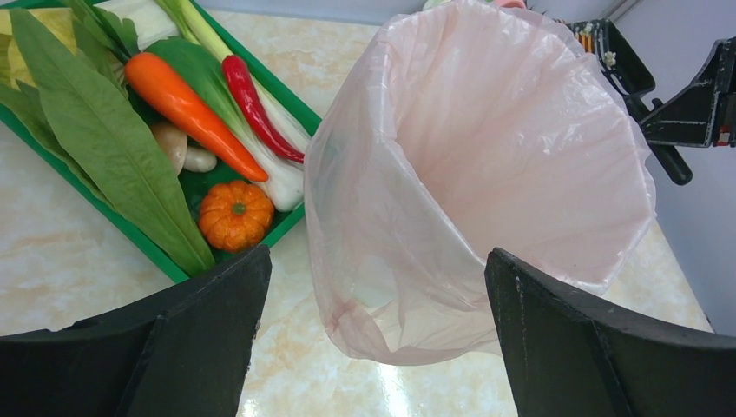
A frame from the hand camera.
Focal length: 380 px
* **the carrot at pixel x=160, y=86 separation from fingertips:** 34 cm
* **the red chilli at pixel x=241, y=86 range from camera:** 41 cm
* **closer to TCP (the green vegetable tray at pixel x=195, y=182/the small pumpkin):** the small pumpkin
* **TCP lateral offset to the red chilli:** left 15 cm
